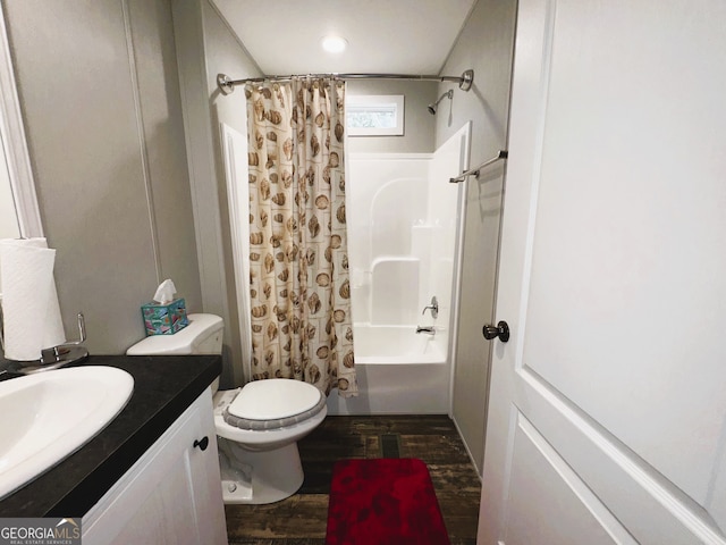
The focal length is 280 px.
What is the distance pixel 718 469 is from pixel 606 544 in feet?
1.00

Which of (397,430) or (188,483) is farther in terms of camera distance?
(397,430)

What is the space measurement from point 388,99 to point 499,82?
1337 mm

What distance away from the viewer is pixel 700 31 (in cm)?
38

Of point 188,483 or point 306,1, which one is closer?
point 188,483

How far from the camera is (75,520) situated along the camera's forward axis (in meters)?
0.42

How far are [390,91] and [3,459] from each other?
276 cm

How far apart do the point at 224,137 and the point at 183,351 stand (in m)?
1.16

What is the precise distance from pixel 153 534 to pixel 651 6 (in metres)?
1.33

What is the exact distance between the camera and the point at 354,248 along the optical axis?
8.37 ft

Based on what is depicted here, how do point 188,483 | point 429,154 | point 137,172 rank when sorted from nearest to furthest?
point 188,483, point 137,172, point 429,154

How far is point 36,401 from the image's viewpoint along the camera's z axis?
645 mm

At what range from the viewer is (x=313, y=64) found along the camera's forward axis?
2.09 metres

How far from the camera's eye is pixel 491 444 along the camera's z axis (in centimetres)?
98

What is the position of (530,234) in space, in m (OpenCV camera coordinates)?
(0.45, -0.10, 0.76)

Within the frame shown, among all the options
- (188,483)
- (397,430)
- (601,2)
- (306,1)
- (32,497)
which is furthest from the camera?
(397,430)

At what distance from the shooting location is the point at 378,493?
1.42 meters

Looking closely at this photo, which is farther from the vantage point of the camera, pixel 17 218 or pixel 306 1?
pixel 306 1

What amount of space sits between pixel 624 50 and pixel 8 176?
1.37 metres

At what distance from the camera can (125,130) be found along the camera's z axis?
1066 millimetres

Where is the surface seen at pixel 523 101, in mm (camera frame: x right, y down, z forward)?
(446, -474, 787)

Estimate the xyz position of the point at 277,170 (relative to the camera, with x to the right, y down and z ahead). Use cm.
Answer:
(-49, -58, 161)

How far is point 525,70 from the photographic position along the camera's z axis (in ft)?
2.54
